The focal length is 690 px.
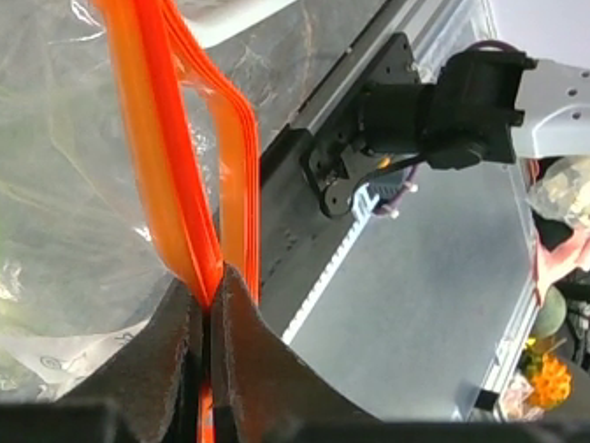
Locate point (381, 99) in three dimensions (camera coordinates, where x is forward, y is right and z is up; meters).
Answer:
(0.608, 0.074, 0.107)

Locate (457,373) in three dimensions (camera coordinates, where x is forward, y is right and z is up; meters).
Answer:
(0.876, 0.197, -0.185)

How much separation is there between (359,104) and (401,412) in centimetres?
34.7

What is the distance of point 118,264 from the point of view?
420mm

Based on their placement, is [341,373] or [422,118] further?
[341,373]

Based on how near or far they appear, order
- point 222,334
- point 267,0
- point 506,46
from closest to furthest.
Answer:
point 222,334 → point 267,0 → point 506,46

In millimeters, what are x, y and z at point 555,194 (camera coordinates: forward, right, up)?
(953, 343, 37)

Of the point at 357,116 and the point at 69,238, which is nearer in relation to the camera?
the point at 69,238

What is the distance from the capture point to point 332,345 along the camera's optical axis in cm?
63.8

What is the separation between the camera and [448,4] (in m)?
0.766

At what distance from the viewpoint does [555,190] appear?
0.950m

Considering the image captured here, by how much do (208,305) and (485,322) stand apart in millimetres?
863

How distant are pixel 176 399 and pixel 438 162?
1.699ft

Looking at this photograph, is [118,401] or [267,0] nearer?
[118,401]

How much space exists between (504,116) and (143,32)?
45.8cm

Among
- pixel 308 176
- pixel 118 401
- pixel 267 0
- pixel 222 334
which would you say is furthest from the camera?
pixel 308 176

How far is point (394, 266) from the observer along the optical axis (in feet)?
2.361

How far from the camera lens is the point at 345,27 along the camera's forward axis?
60.9 centimetres

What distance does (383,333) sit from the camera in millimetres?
715

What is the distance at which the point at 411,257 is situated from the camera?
751 mm

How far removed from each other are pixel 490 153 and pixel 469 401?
0.464 metres

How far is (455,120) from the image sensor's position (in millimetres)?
549

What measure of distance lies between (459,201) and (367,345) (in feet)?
0.781
